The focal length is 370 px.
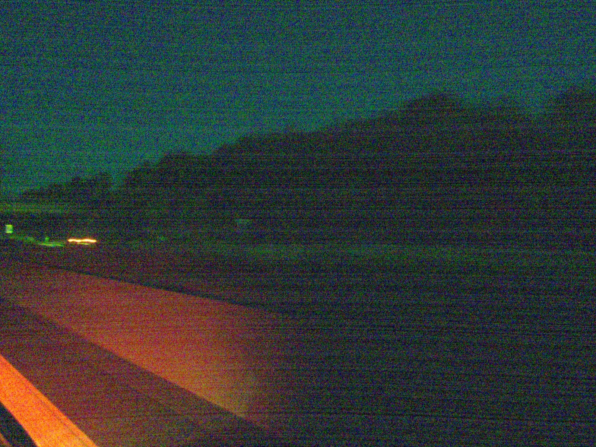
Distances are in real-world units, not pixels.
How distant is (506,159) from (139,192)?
5972 cm

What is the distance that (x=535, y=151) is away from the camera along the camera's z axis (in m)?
24.7

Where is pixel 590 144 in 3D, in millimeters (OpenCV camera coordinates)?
(17984, -4710, 23305)

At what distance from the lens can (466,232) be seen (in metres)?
25.8

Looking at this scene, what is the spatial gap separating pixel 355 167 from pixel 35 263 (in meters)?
34.3

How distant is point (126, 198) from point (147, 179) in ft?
25.5

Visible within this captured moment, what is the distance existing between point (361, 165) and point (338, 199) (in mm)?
6413

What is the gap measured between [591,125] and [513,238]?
8.36 metres

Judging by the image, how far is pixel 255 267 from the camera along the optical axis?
17.3 meters

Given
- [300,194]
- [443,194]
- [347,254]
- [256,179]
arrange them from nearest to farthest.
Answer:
1. [347,254]
2. [443,194]
3. [300,194]
4. [256,179]

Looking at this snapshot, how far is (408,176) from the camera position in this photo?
94.4 ft

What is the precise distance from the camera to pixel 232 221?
40.2 metres

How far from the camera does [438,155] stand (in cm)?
3260

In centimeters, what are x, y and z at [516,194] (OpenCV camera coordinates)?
(1394, -179, 2415)

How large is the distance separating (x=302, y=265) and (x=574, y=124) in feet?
87.1

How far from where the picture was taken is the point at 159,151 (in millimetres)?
61784

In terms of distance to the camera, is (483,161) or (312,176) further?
(312,176)

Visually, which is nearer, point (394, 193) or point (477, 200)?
point (477, 200)

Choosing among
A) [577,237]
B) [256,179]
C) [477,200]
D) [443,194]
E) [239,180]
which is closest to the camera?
[577,237]

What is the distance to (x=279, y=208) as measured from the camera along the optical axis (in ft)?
120

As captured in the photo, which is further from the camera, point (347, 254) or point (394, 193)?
point (394, 193)

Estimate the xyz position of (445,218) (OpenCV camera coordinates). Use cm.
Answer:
(1106, -36, 2823)

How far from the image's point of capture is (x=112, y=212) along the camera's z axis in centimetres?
6281
